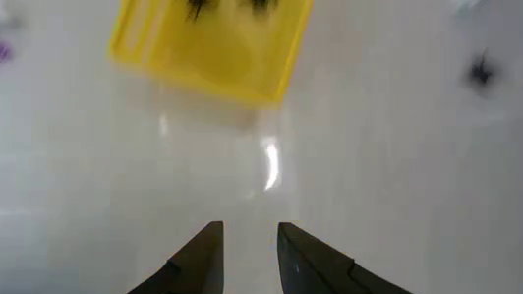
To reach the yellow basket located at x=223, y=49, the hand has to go left.
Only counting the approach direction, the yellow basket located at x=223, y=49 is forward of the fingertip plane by 0.17 m.
